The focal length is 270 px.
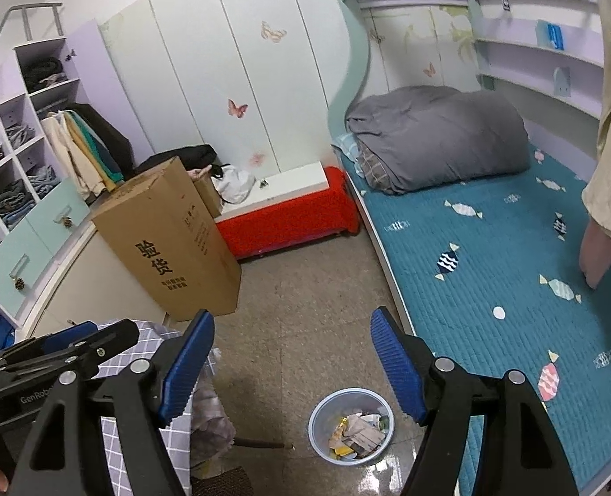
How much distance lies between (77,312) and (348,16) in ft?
6.522

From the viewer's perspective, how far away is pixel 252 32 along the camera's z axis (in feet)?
3.674

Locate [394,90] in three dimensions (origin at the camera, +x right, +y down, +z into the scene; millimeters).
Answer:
(548, -950, 1373)

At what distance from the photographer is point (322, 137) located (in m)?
1.577

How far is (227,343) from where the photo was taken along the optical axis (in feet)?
4.235

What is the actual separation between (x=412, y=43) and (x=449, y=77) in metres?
0.337

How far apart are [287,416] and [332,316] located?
51.9cm

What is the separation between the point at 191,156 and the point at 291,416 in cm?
140.4

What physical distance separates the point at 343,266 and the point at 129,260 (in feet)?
3.759

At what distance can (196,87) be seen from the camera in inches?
50.65

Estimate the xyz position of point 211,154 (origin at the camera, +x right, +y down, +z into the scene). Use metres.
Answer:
(-0.552, -0.554, 1.459)

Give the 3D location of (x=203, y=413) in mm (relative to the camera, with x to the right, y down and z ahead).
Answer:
(-182, 307, 402)

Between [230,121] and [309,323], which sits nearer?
[309,323]

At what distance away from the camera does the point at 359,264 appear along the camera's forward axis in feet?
4.800

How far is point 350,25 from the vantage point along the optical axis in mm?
1104

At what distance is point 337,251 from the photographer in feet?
5.178

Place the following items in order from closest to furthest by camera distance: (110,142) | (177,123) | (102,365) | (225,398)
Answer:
(102,365) → (225,398) → (110,142) → (177,123)

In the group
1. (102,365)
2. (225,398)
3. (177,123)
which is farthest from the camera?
(177,123)

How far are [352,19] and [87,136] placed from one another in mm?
1576

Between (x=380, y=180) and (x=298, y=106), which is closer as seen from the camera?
(x=380, y=180)

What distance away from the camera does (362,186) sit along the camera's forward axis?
124.1 cm

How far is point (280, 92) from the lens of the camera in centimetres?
137.6

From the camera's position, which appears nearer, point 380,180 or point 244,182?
point 380,180
